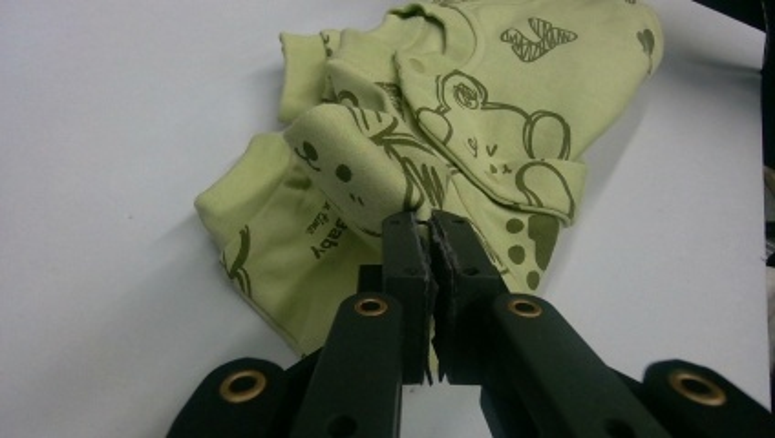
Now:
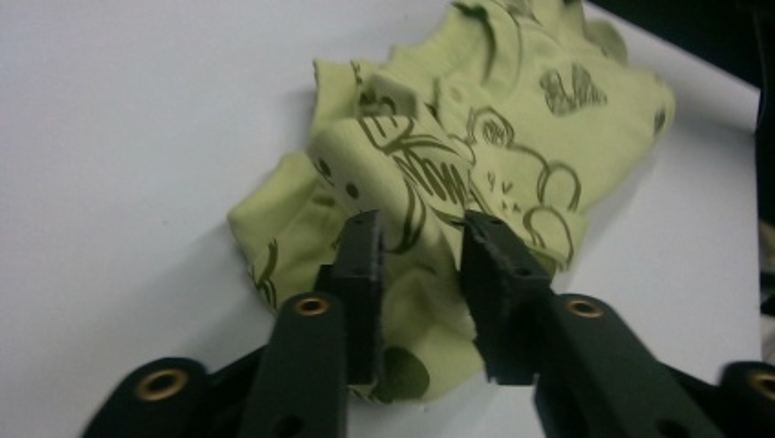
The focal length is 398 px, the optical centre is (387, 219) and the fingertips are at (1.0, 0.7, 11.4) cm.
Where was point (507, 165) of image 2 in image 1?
[486, 126]
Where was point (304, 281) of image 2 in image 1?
[279, 267]
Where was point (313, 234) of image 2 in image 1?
[287, 218]
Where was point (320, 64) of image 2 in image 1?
[287, 39]
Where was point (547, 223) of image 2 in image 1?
[541, 179]
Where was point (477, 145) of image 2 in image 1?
[451, 111]
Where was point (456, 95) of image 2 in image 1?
[417, 66]
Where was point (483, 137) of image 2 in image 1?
[456, 102]
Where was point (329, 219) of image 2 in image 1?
[304, 202]
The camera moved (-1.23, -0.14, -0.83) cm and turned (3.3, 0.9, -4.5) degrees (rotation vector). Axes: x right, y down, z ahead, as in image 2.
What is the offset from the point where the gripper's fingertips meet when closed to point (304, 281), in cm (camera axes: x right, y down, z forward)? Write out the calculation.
Same point in image 1: (279, 267)
Lens distortion: small
Without the rotation = (279, 267) rotated by (-3.3, -0.9, 4.5) degrees = (267, 282)
Parallax in x = 267 - 304 = -37 px
Pixels from centre = 267 - 387 = -120 px
Depth = (focal length · move right - pixels from centre · move ahead) / parallax = (398 · (-1.23) - (-120) · (-0.83)) / (-37) = (-489.54 - 99.6) / (-37) = -589.14 / (-37) = 15.9 cm
Right of the camera = (x - centre x) · depth / focal length = (304 - 387) · 15.9 / 398 = -3.3 cm
Down from the camera = (y - centre y) · depth / focal length = (281 - 219) · 15.9 / 398 = 2.5 cm
From the fingertips = (right, down, depth) - fingertips = (-3.3, 2.5, 15.9) - (1.0, 0.7, 11.4) = (-4.3, 1.8, 4.5) cm
If I closed now, would that point be between the fingertips? no
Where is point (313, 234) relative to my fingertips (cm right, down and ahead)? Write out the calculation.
Same point in image 1: (287, 218)
Lens distortion: small
Without the rotation = (287, 218) rotated by (-3.3, -0.9, 4.5) degrees = (280, 233)
Parallax in x = 280 - 313 = -33 px
Pixels from centre = 280 - 387 = -107 px
Depth = (focal length · move right - pixels from centre · move ahead) / parallax = (398 · (-1.23) - (-107) · (-0.83)) / (-33) = (-489.54 - 88.81) / (-33) = -578.35 / (-33) = 17.5 cm
Right of the camera = (x - centre x) · depth / focal length = (313 - 387) · 17.5 / 398 = -3.3 cm
Down from the camera = (y - centre y) · depth / focal length = (234 - 219) · 17.5 / 398 = 0.7 cm
From the fingertips = (right, down, depth) - fingertips = (-3.3, 0.7, 17.5) - (1.0, 0.7, 11.4) = (-4.3, 0.0, 6.1) cm
If I closed now, would that point be between the fingertips? no
